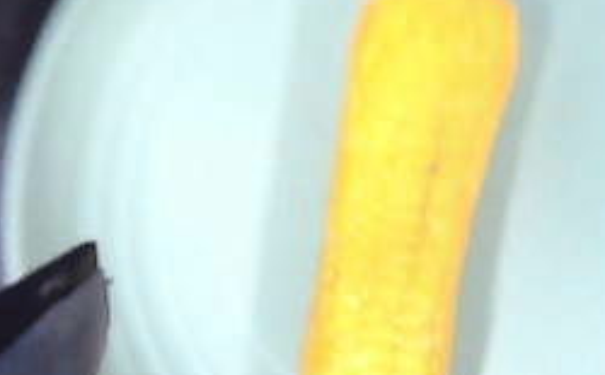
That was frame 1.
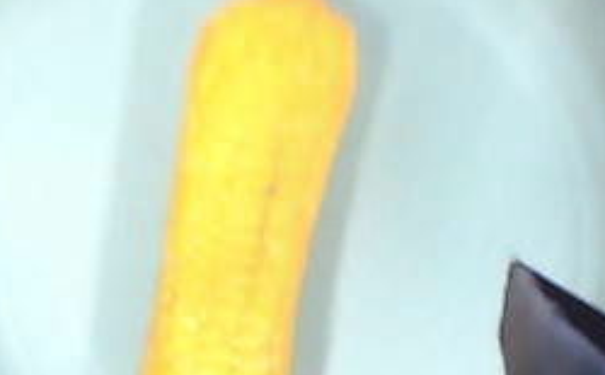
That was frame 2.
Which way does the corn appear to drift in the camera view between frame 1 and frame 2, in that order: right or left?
left
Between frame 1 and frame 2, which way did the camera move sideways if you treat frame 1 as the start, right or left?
right
